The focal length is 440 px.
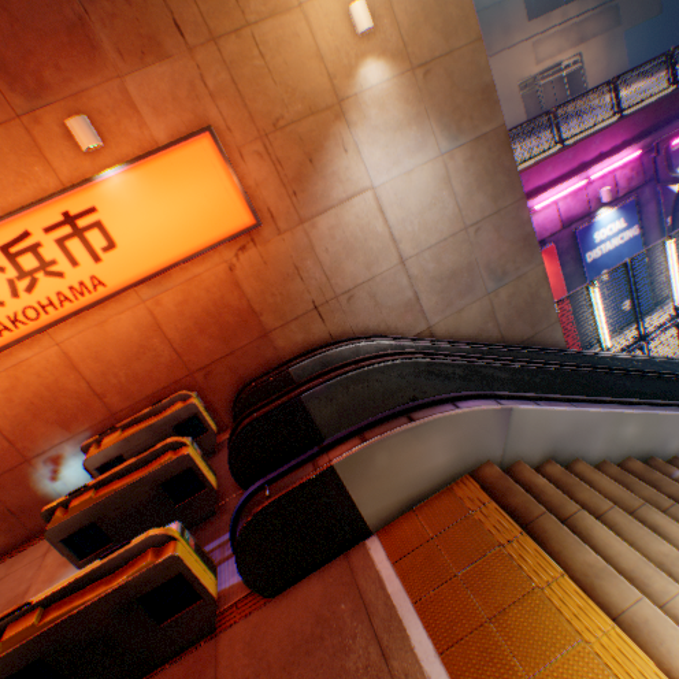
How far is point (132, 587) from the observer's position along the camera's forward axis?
4126 millimetres

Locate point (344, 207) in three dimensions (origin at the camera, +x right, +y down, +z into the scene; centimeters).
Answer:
(12, -242, 809)

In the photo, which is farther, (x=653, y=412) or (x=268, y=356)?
(x=268, y=356)

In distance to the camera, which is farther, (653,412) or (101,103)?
(101,103)

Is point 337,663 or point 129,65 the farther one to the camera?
point 129,65

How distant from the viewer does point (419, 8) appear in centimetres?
757

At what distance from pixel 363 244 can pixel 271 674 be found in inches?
261

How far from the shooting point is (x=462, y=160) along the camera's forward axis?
842cm

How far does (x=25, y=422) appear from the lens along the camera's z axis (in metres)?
7.68

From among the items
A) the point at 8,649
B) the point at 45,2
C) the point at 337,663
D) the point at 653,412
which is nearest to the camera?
the point at 337,663

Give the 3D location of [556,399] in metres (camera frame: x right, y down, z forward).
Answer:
(2.70, 0.74, 5.24)

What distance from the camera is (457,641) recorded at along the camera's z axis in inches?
130

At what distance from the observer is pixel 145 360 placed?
7.91m

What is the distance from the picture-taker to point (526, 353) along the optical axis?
9.35 metres

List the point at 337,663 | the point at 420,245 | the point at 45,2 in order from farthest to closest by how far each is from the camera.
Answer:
the point at 420,245
the point at 45,2
the point at 337,663

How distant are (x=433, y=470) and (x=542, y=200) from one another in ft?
39.4

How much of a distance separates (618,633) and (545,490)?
1.64 metres

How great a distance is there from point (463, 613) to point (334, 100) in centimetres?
763

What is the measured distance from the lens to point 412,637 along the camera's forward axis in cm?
350

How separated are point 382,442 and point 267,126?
575 centimetres

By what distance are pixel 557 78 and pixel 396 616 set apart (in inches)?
1681

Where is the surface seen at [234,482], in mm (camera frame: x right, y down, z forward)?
(-1568, 2180, 6765)

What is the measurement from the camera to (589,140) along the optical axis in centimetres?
1372
